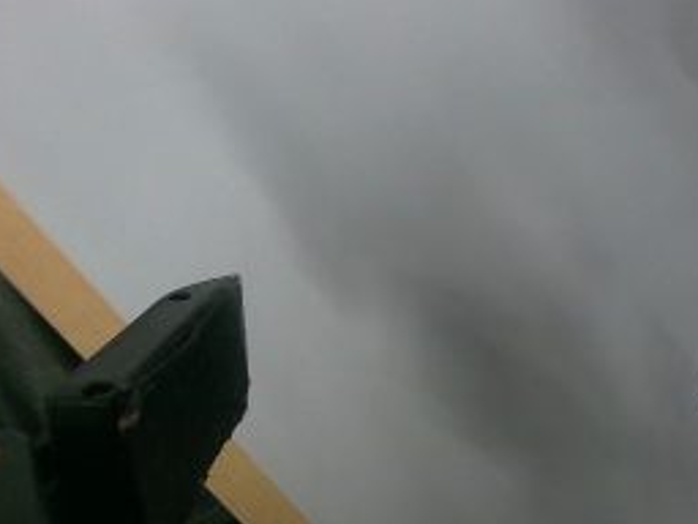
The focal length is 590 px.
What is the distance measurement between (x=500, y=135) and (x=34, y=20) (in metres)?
0.105

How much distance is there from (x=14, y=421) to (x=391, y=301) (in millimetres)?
152

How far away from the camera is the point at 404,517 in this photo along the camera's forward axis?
0.149 meters

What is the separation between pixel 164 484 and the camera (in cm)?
6.5

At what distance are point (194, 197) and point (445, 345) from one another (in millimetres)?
67

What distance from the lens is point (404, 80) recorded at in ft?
0.412

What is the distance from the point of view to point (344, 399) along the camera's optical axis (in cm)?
14.6

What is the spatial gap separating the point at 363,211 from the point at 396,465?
64 millimetres

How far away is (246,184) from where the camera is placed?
13.8 cm

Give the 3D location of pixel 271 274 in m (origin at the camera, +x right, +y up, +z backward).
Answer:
(-0.018, -0.003, -0.142)

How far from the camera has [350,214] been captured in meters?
0.135

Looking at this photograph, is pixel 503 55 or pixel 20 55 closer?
pixel 503 55

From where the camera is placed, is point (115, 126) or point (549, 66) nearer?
point (549, 66)

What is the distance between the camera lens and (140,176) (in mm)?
144

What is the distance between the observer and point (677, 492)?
132 millimetres

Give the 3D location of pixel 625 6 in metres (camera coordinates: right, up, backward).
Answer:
(0.055, 0.051, -0.113)

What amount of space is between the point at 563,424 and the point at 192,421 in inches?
3.78

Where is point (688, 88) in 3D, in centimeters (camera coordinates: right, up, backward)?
(6.9, 3.5, -11.3)

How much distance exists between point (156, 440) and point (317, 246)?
0.259 ft

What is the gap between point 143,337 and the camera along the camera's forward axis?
0.229ft

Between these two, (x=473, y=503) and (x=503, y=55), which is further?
(x=473, y=503)
